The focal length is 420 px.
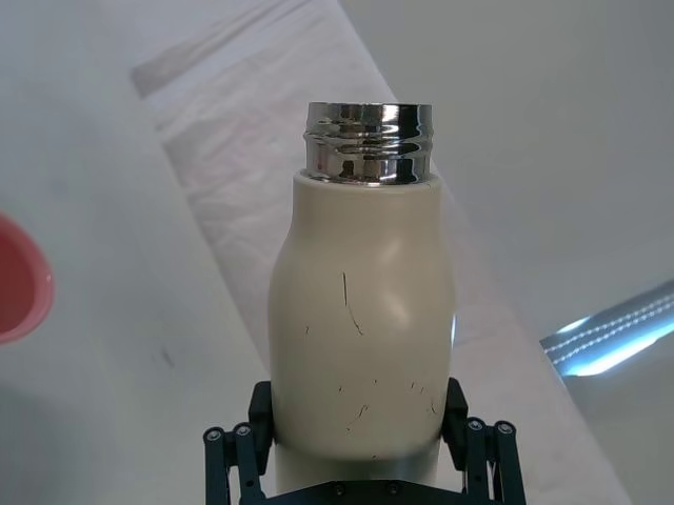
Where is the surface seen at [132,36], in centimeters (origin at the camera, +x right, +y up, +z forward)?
(-33.6, 36.0, 66.3)

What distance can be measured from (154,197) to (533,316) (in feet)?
2.12

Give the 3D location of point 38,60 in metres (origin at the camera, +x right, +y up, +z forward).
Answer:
(-0.306, 0.202, 0.417)

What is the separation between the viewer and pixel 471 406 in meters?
0.52

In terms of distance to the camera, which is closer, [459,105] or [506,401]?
[506,401]

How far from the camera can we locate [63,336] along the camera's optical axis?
28.1 centimetres

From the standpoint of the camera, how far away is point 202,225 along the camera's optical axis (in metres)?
0.62

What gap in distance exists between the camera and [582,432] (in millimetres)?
493

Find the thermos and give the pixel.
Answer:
(360, 327)

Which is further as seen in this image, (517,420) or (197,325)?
(517,420)

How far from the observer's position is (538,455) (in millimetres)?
500

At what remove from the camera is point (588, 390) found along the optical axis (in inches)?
28.45

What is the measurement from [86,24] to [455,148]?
2.067 feet

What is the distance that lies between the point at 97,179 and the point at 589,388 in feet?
2.64

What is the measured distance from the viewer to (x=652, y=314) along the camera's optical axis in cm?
67.3

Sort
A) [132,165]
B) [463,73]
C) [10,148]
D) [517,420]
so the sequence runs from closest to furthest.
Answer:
[10,148]
[132,165]
[517,420]
[463,73]

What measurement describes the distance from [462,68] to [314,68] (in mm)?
356

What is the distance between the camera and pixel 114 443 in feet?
0.90
